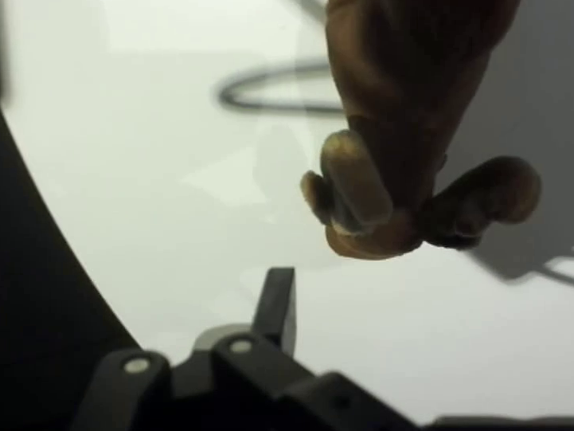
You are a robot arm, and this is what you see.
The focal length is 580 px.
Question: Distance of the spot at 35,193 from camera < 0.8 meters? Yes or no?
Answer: yes

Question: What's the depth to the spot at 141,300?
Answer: 0.390 meters

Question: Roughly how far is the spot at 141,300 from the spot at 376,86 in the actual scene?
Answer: 0.239 meters

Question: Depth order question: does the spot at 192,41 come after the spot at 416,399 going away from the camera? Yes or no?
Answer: no

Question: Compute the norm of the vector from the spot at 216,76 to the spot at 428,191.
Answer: 0.122 meters

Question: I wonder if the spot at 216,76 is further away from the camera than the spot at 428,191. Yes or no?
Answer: yes

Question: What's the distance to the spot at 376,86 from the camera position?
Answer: 0.216 meters

